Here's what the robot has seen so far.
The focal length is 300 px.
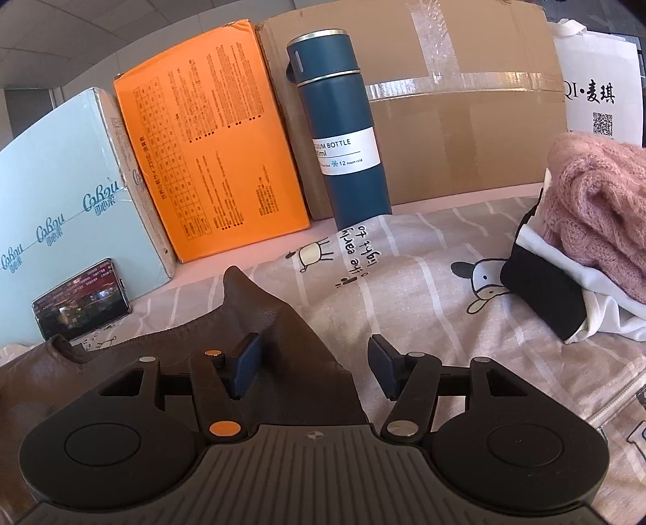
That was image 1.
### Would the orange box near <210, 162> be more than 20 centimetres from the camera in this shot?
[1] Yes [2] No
1

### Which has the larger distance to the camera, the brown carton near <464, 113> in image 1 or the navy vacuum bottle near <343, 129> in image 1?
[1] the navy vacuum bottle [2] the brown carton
2

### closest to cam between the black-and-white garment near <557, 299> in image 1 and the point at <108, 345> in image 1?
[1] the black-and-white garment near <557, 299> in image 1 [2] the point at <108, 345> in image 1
1

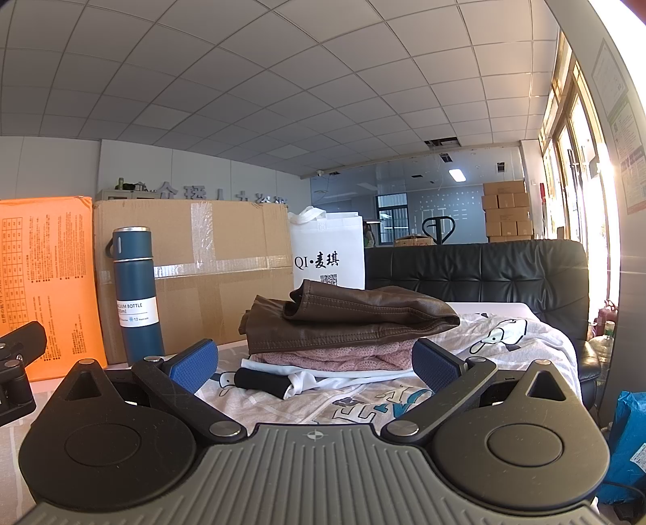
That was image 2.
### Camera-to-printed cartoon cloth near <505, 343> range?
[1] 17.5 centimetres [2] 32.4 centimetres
2

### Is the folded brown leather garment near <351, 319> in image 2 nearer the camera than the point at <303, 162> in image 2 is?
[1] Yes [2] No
1

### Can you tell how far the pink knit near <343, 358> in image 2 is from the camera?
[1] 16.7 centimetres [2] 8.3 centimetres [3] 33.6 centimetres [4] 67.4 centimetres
3

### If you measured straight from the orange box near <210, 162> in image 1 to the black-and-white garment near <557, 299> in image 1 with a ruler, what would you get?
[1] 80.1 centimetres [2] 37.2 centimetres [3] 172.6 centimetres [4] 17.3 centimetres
2

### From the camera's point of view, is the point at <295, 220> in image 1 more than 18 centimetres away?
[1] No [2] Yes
2

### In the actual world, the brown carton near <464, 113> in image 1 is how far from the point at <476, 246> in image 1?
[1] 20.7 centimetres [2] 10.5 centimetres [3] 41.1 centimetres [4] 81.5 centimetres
1

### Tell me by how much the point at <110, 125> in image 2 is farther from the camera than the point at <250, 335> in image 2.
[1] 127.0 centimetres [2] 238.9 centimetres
2

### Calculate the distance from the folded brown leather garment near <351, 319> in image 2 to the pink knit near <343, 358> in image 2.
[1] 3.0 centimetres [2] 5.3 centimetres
2

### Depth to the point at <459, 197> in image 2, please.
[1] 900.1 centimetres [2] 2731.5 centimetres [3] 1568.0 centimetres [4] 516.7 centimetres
4

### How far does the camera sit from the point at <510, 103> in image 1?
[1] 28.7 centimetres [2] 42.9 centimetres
1

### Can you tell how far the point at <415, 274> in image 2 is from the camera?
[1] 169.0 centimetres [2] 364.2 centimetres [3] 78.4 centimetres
1

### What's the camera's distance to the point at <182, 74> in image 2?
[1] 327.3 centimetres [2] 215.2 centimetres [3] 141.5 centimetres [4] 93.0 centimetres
2

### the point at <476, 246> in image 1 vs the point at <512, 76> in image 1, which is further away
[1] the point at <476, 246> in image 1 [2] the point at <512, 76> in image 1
2

